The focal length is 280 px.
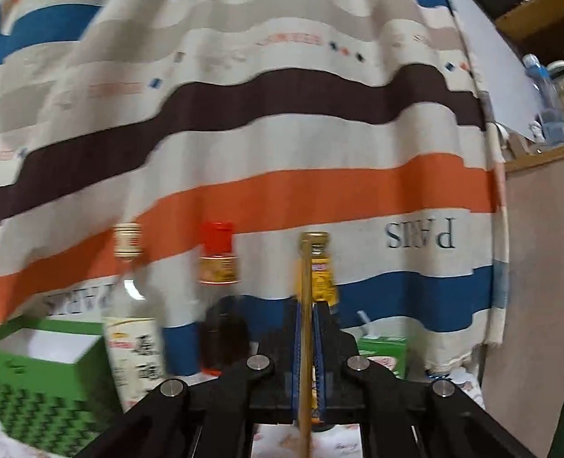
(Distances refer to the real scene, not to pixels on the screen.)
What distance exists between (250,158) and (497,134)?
14.20 inches

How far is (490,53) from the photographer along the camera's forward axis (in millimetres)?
347

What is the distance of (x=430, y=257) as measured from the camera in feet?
0.92

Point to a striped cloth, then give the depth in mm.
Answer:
[237,115], 323 mm

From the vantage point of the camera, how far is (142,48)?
0.29 m

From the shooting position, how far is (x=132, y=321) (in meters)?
0.24

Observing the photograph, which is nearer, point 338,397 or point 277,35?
point 338,397

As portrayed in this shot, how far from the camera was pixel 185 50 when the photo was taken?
11.28 inches

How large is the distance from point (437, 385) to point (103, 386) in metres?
0.32

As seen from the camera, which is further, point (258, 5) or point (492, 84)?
point (492, 84)

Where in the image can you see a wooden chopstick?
(305, 455)

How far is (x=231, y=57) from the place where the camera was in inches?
12.52

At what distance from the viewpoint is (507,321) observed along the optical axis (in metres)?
0.29

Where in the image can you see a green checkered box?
[40,380]

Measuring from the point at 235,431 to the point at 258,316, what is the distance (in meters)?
0.28

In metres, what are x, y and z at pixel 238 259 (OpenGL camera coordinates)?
(-0.054, -0.038, -0.340)

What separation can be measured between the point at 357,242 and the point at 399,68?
0.801 feet

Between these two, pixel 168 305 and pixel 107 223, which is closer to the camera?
pixel 168 305

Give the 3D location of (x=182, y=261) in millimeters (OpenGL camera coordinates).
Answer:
(-108, -35, -287)

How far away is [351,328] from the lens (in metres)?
0.35
